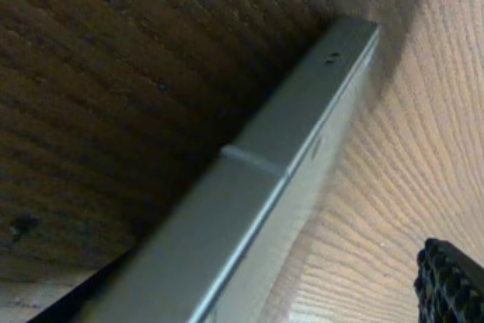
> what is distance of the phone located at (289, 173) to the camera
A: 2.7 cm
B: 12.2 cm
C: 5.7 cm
C
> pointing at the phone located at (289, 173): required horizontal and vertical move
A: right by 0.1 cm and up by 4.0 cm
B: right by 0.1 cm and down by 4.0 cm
A
